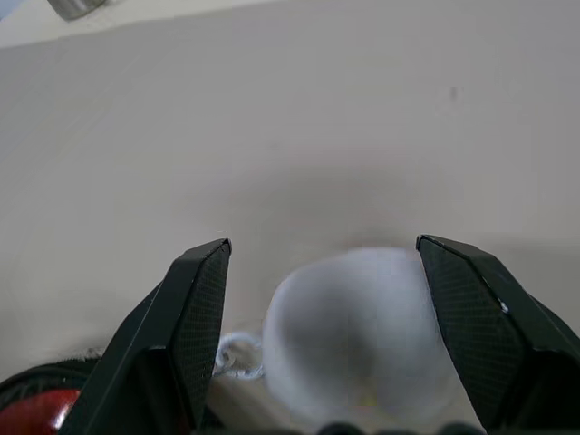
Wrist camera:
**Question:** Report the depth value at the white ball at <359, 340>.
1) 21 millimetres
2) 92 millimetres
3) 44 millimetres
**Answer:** 2) 92 millimetres

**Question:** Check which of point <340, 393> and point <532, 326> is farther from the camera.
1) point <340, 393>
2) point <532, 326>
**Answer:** 1) point <340, 393>

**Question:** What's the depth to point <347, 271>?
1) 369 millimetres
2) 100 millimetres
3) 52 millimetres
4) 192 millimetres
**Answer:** 2) 100 millimetres

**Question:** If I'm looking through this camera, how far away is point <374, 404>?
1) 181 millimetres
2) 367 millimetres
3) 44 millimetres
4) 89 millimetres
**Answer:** 4) 89 millimetres

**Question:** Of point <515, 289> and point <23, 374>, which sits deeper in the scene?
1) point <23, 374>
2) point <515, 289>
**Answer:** 1) point <23, 374>

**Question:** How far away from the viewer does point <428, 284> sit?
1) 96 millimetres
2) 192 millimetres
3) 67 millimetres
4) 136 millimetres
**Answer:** 1) 96 millimetres

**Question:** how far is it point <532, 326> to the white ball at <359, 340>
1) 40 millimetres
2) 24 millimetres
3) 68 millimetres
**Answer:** 1) 40 millimetres

